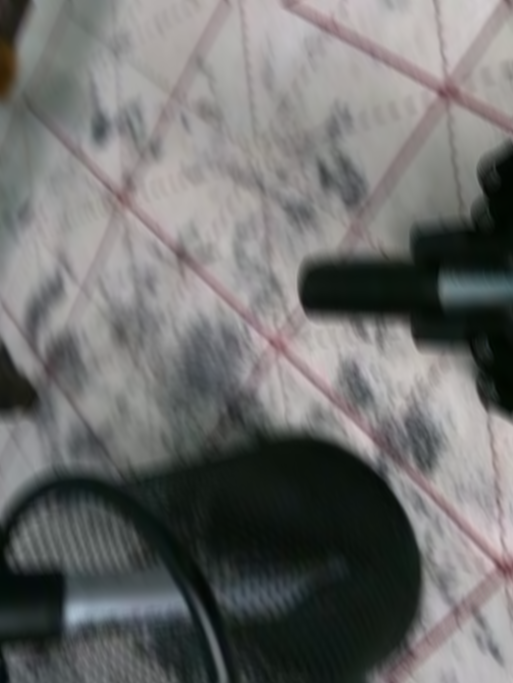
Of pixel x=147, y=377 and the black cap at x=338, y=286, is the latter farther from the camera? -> No
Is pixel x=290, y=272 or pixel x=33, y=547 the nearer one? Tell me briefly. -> I'd say pixel x=33, y=547.
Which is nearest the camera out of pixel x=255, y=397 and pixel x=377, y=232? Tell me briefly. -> Pixel x=377, y=232 is closer.
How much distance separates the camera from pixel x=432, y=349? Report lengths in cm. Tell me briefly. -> It's 19.1 centimeters away.
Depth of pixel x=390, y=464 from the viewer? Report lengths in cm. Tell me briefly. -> The depth is 20.0 centimeters.
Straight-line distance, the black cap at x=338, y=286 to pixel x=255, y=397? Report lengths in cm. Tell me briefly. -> Somewhere around 7.8 centimeters.
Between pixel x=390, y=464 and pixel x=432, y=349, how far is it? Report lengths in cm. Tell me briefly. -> roughly 4.0 centimeters
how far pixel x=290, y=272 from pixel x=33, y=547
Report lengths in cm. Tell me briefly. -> About 12.1 centimeters.
